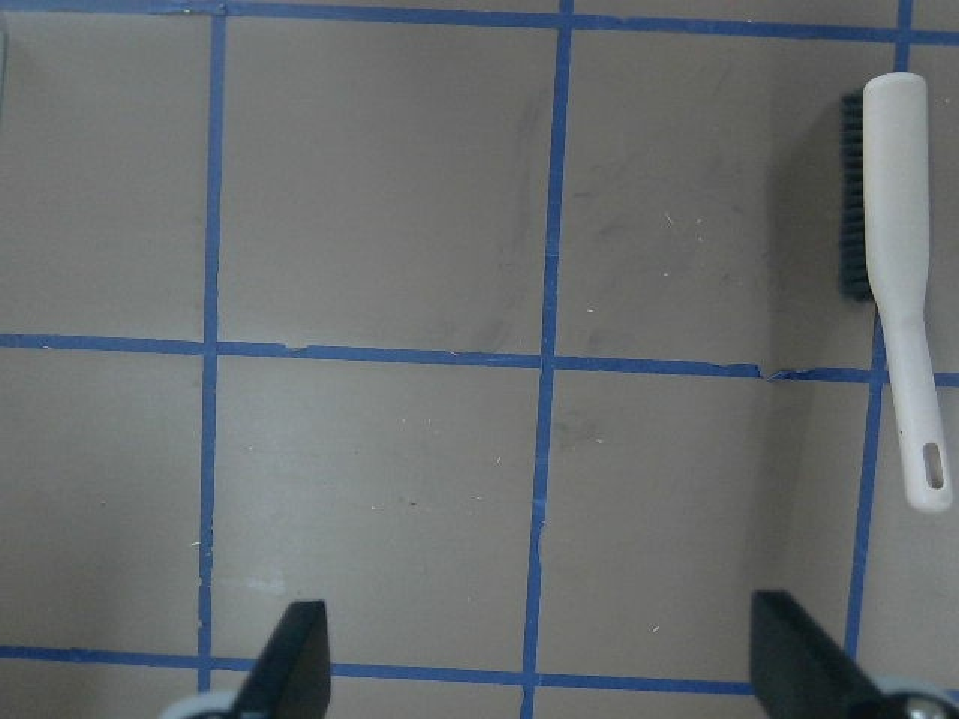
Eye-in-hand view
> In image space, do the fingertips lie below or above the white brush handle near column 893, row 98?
below
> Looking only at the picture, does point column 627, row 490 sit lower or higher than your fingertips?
higher
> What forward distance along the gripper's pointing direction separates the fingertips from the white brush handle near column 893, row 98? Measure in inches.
11.9 in
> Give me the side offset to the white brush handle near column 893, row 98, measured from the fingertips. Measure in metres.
right: 0.245 m
